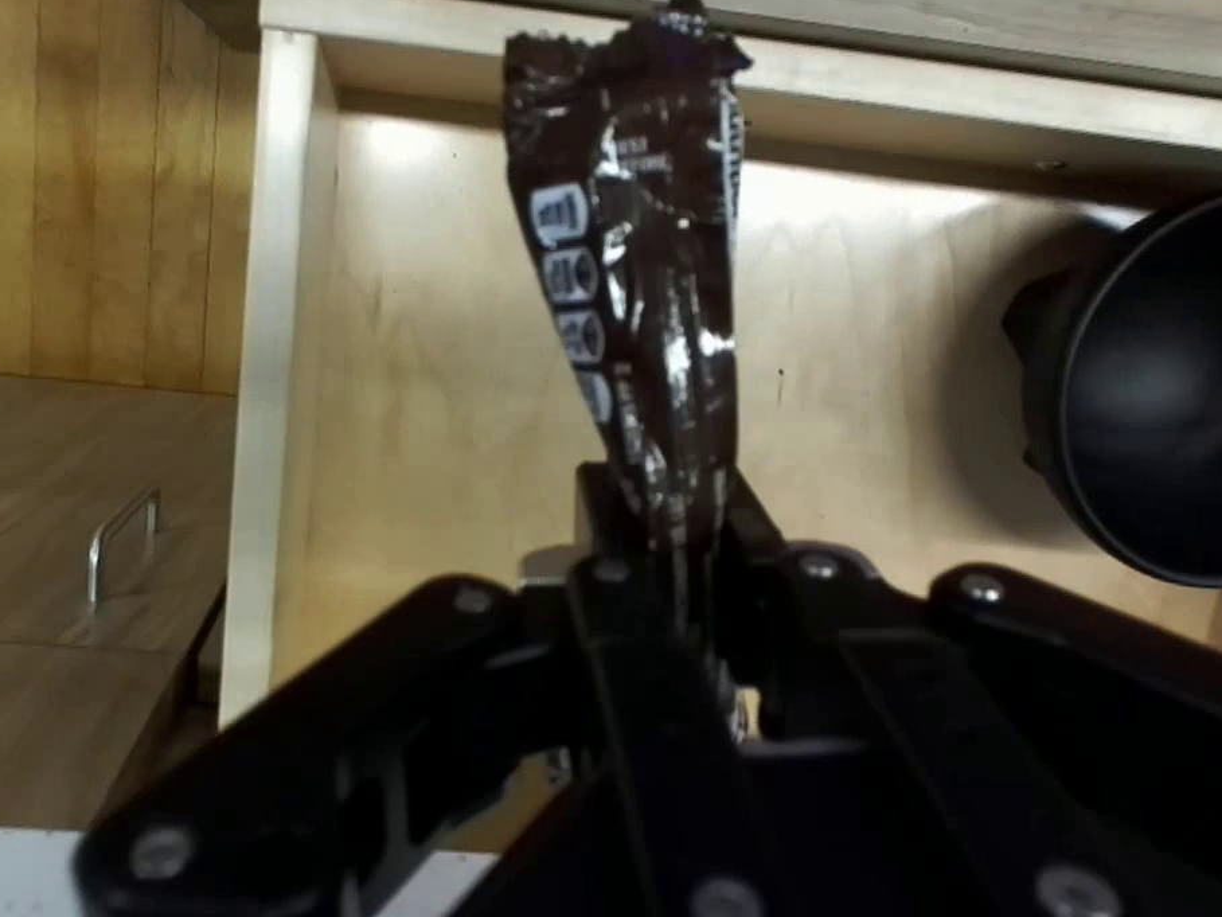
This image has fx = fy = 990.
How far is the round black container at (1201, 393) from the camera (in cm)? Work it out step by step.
Physical size ≈ 11.1 cm
Edges: (1168, 210), (1168, 581)
Size in the image = 581 − 210 = 371 px
Depth = focal length × physical size ÷ size in the image = 990 × 11.1 ÷ 371 = 29.6 cm
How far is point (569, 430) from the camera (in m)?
0.348
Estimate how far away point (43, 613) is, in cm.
42.5
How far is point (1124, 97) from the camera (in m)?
0.241
